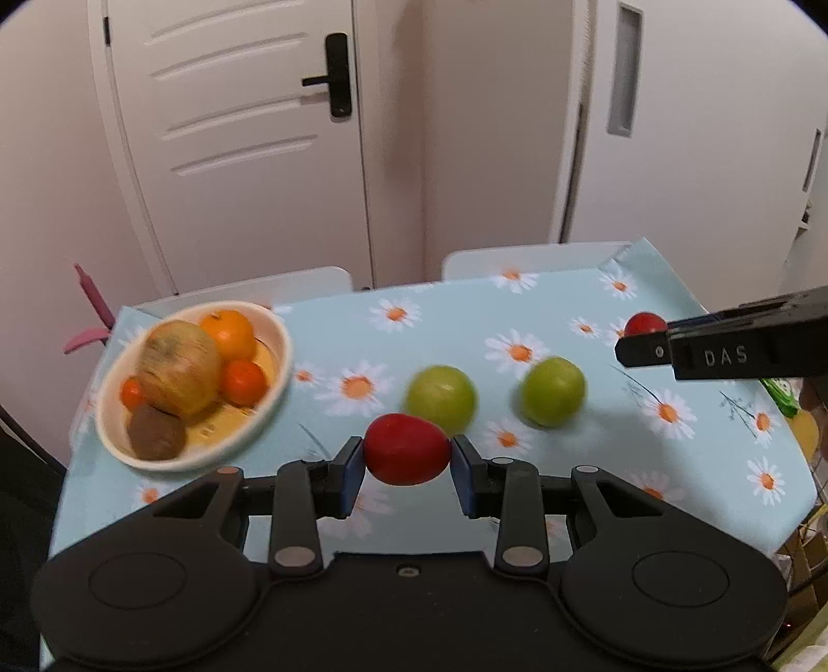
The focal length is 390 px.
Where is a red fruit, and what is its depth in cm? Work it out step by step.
Pixel: (407, 451)
Edge pixels: (407, 415), (407, 485)
Size in pixels = 485 - 415 = 70 px
True size: about 2.7 cm
Distance = focal length * true size / size in pixels = 390 * 2.7 / 70 = 15.0 cm
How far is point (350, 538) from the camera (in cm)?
23.4
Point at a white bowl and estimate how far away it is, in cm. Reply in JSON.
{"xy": [110, 414], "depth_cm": 27.4}
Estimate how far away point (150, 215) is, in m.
1.026
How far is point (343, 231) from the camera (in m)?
1.263
